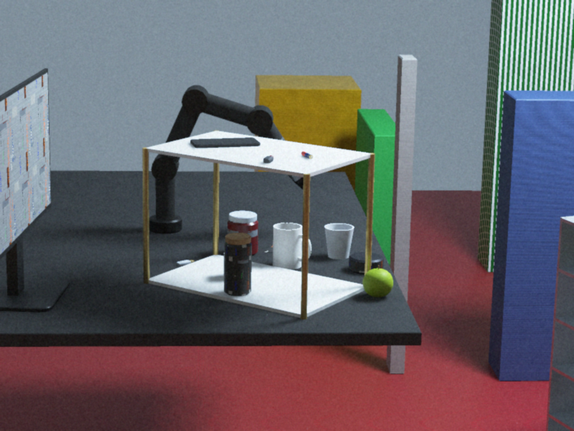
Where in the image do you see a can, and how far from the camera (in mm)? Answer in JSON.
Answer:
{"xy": [359, 262], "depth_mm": 3362}

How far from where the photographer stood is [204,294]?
10.422 ft

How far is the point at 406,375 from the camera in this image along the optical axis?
506.0 centimetres

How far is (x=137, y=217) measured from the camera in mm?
3872

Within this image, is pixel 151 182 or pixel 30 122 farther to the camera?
pixel 151 182

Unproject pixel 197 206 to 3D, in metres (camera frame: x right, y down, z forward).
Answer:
(-0.258, -0.026, 4.006)

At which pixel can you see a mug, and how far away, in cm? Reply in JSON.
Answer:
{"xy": [288, 246], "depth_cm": 338.2}

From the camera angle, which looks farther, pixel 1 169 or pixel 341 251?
pixel 341 251

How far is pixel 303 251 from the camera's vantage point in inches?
117.65

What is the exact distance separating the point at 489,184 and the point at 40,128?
135.09 inches

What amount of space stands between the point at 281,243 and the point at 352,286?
9.36 inches

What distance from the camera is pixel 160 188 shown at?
369.1 centimetres

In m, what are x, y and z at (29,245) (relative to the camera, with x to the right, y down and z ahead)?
(-0.661, 0.076, 3.569)

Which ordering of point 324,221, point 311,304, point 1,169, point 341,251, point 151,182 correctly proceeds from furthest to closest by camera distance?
1. point 151,182
2. point 324,221
3. point 341,251
4. point 311,304
5. point 1,169

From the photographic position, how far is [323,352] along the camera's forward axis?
528.3 centimetres

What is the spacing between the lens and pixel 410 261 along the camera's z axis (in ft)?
21.391

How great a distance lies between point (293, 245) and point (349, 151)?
31.9cm

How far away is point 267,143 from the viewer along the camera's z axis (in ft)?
10.729

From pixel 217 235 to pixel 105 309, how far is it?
0.491m
